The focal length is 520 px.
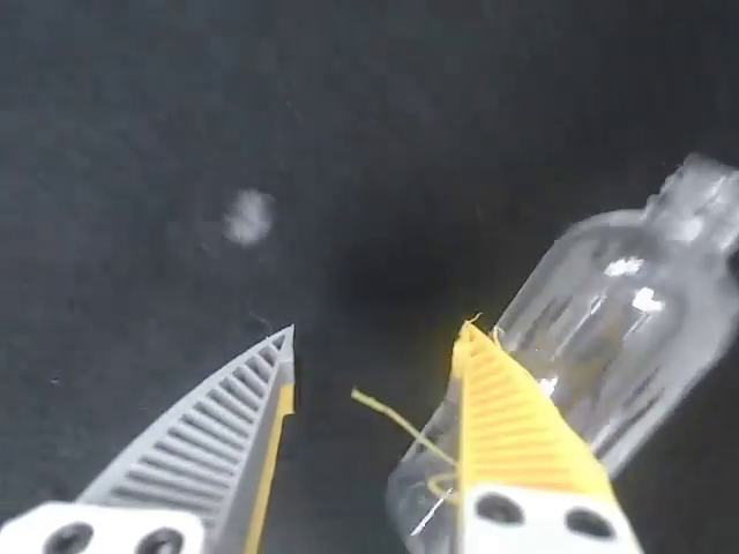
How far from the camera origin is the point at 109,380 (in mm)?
144

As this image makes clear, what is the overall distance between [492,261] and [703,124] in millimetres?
58

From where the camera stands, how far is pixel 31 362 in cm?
14.1

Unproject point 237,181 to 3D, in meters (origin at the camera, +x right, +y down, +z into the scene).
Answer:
(-0.028, -0.021, 0.125)

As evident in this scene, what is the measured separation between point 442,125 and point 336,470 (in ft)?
0.345

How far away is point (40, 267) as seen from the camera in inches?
5.15

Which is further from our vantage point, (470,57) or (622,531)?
(470,57)

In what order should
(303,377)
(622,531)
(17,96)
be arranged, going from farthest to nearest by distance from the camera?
(303,377)
(17,96)
(622,531)

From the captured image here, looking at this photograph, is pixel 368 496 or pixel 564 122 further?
pixel 368 496

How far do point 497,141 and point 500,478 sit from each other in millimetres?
77

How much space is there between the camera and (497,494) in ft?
0.237

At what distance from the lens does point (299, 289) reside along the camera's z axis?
13.6 centimetres

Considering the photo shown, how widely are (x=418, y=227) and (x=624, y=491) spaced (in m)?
0.112

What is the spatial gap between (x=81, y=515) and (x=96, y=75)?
89 millimetres

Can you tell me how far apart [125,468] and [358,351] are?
71 millimetres

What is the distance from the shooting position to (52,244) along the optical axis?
0.422 ft

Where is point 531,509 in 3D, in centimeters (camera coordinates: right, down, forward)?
(2.4, 3.2, 7.1)

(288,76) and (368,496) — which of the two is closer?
(288,76)

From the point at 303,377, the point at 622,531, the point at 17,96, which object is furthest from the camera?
the point at 303,377

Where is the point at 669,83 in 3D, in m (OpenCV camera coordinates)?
(0.072, -0.043, 0.121)

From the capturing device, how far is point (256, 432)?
9.6cm

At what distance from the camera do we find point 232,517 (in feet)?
0.263

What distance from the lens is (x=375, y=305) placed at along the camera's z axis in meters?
0.139
